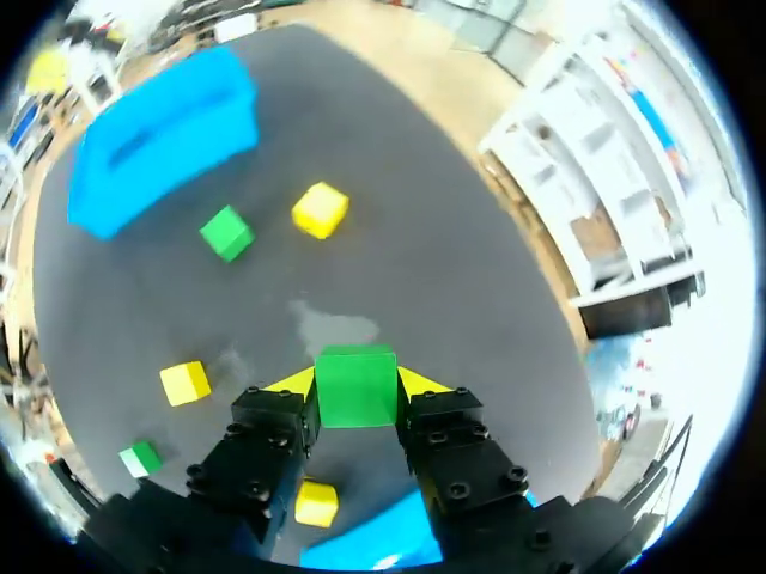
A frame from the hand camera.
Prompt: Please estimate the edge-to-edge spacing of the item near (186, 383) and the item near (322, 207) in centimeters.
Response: 14.8

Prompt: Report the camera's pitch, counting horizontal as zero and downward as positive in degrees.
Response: 73

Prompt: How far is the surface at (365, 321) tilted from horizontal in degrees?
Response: 0

